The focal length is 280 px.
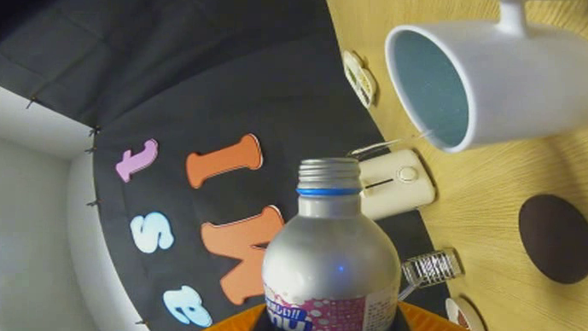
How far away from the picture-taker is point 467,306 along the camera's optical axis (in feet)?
1.22

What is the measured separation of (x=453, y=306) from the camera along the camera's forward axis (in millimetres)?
419

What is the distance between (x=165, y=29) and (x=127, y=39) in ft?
0.38

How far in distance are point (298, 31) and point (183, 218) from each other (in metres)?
0.77

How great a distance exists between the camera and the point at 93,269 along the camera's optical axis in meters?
1.12

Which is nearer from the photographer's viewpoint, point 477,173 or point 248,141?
point 477,173

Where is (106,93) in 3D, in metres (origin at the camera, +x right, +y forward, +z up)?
(-0.671, 0.807, 0.327)

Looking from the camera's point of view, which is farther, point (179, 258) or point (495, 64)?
point (179, 258)

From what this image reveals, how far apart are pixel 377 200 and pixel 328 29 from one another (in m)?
0.70

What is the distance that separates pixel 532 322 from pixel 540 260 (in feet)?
0.35

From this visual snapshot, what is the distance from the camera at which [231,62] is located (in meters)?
0.88

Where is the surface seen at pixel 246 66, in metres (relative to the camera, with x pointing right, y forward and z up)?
(-0.161, 0.865, 0.376)

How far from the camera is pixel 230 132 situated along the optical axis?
2.757 feet

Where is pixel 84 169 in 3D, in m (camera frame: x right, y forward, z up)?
(-1.119, 1.191, 0.037)

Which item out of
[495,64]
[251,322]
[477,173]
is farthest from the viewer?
[477,173]

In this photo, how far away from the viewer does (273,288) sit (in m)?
0.10

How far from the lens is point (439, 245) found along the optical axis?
49.0 cm

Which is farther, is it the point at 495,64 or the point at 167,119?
the point at 167,119

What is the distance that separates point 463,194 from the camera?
0.31m

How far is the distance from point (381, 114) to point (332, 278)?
50.4 centimetres

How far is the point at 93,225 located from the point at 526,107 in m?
1.57

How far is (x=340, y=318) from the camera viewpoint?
0.09m

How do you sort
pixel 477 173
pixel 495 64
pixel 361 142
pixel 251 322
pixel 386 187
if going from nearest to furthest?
pixel 495 64 < pixel 251 322 < pixel 477 173 < pixel 386 187 < pixel 361 142
